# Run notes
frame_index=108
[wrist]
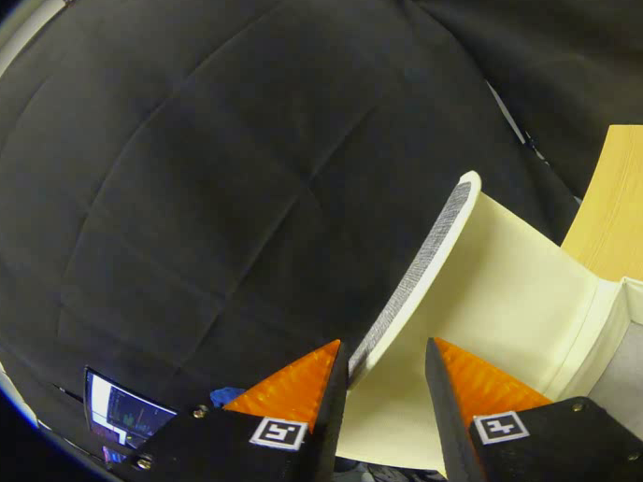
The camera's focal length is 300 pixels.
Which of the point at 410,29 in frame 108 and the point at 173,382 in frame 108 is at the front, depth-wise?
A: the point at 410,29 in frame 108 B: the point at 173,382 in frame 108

A: the point at 410,29 in frame 108

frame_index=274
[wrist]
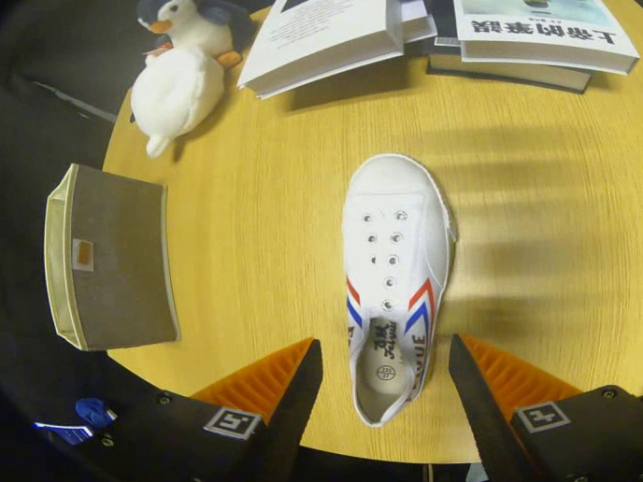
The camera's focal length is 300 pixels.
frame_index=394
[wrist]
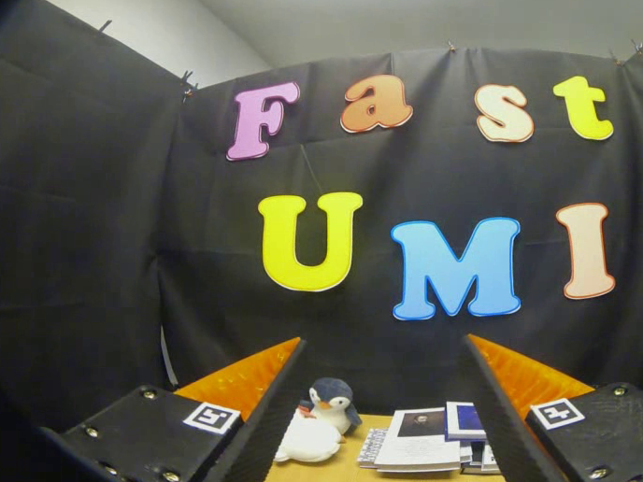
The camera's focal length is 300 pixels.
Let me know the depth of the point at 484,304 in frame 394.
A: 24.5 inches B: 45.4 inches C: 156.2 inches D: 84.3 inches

A: 24.5 inches

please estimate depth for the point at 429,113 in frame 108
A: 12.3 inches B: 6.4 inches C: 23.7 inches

C: 23.7 inches

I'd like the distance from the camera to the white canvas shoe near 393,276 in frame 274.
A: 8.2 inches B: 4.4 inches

A: 8.2 inches

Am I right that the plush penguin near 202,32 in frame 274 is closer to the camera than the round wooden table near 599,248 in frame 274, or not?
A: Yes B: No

B: No

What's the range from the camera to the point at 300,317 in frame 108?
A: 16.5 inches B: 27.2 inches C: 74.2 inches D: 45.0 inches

B: 27.2 inches

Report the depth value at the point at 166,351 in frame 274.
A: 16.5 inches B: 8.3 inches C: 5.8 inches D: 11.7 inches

A: 16.5 inches

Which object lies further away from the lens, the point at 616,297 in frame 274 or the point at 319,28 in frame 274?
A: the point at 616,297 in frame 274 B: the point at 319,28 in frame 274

B: the point at 319,28 in frame 274

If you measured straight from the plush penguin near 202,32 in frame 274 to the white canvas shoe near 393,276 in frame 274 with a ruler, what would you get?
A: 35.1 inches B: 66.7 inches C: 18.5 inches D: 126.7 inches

C: 18.5 inches

